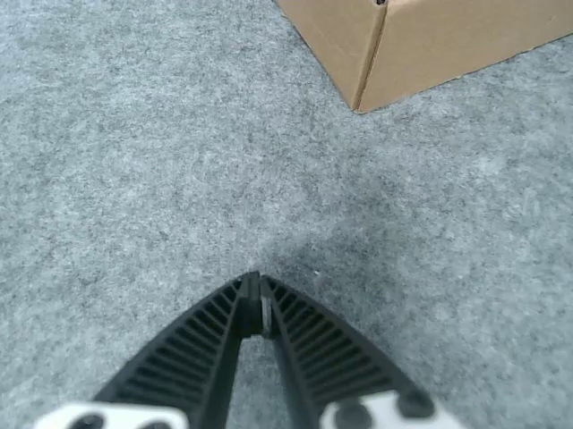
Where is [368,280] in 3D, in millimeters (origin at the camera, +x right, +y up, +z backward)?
(36, -28, -176)

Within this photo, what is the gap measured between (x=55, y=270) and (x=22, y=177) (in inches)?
1.97

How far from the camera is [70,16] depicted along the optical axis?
0.231 meters

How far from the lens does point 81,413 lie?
0.070m

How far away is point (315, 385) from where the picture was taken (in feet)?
0.267

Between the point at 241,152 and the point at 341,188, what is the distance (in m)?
0.052

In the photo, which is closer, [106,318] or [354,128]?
[106,318]

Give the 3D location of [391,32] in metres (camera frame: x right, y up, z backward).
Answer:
(0.044, 0.076, -0.169)

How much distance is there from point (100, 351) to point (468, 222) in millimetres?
169

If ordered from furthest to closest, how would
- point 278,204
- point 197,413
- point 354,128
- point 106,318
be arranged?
1. point 354,128
2. point 278,204
3. point 106,318
4. point 197,413

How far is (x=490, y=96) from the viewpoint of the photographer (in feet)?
0.729

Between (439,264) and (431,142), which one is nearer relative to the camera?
(439,264)

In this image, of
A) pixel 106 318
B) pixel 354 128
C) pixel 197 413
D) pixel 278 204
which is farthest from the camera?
pixel 354 128

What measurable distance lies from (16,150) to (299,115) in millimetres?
138

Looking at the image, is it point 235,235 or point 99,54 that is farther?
point 99,54

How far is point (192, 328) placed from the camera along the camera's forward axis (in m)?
0.101

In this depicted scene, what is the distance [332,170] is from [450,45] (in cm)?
8.3

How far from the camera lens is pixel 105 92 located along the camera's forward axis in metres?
0.210

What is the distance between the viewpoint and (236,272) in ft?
0.572

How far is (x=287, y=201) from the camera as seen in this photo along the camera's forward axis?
189 millimetres

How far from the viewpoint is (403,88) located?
0.211 metres

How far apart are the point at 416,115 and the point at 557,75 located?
9.2cm

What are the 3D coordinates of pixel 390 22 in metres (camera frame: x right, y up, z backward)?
(0.043, 0.078, -0.164)
